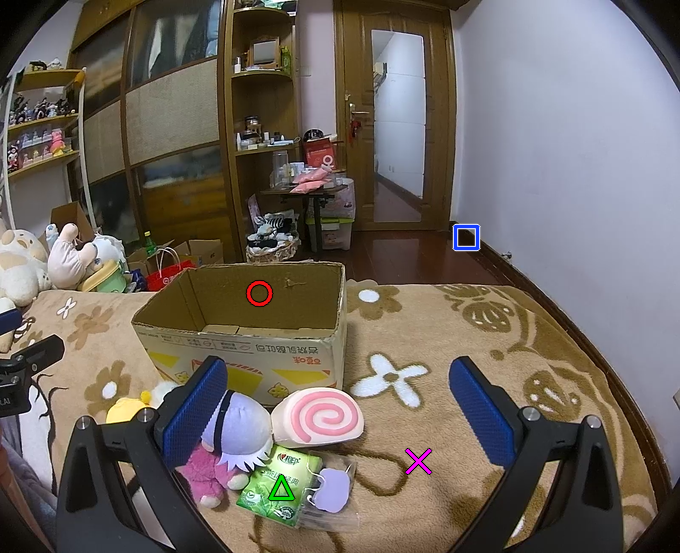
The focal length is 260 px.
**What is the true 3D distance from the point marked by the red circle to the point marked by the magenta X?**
29.5 centimeters

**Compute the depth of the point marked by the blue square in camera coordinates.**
183.0 centimeters

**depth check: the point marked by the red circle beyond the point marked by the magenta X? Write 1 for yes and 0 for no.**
1

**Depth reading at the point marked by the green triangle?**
16.5 centimeters

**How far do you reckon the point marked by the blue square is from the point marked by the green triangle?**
202.8 centimeters

